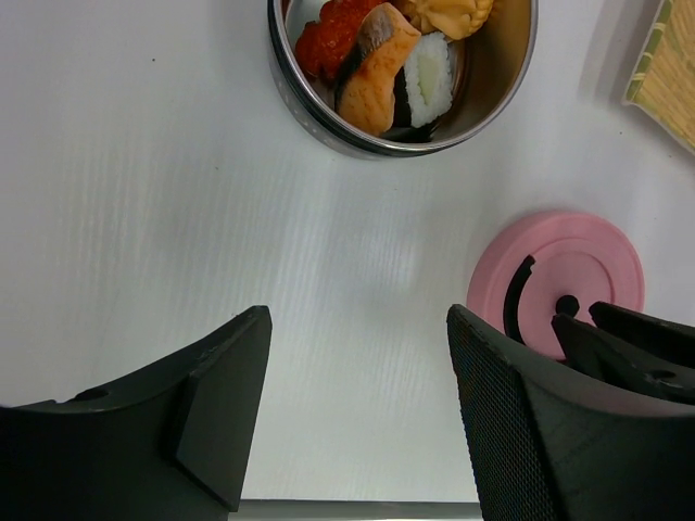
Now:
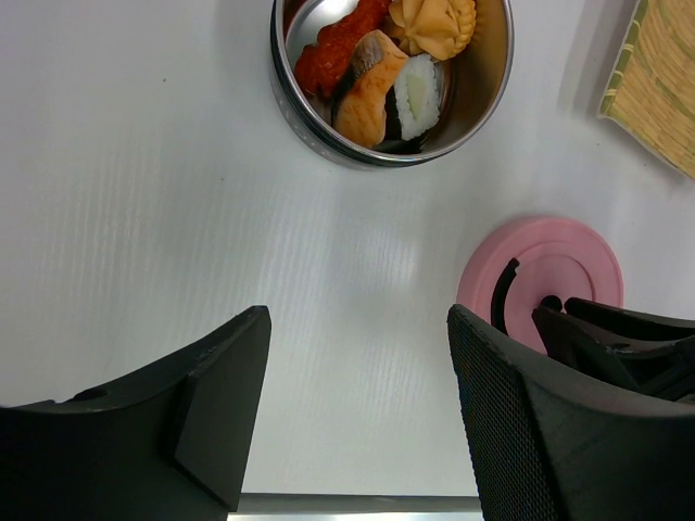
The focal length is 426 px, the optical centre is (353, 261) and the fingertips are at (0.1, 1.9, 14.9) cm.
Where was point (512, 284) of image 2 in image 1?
[527, 283]
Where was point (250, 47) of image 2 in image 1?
[247, 23]
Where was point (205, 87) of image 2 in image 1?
[198, 68]
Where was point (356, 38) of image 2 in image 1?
[363, 14]
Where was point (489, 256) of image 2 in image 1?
[503, 253]
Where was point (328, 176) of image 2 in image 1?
[330, 165]
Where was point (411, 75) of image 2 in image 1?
[422, 55]
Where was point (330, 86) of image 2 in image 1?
[334, 67]
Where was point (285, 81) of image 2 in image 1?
[283, 61]
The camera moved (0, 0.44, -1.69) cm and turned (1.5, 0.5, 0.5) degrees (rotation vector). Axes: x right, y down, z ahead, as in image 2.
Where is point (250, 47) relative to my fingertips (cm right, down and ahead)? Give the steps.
Match in image 1: (247, 23)
Lens distortion: small
With the camera's turn undone = (247, 23) rotated by (-1.5, -0.5, -0.5) degrees = (243, 38)
Parallax in y = 38 − 47 = -9 px, too small to triangulate
Estimated depth ≈ 24.0 cm
Right of the camera ≈ -5.9 cm
Down from the camera ≈ -12.2 cm
From the fingertips = (right, down, depth) − fingertips = (-5.9, -12.2, 24.0) − (0.1, 1.9, 14.9) = (-6.0, -14.1, 9.1) cm
If I closed now, would that point be between the fingertips? no
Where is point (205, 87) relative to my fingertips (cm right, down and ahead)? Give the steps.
Match in image 1: (198, 68)
Lens distortion: small, but the point shifts too little to triangulate reliably
Estimated depth ≈ 23.6 cm
Right of the camera = (x − centre x) × depth ÷ focal length = (205 − 353) × 23.6 ÷ 426 = -8.2 cm
Down from the camera = (y − centre y) × depth ÷ focal length = (87 − 261) × 23.6 ÷ 426 = -9.6 cm
From the fingertips = (right, down, depth) − fingertips = (-8.2, -9.6, 23.6) − (0.1, 1.9, 14.9) = (-8.3, -11.5, 8.7) cm
If I closed now, would that point be between the fingertips? no
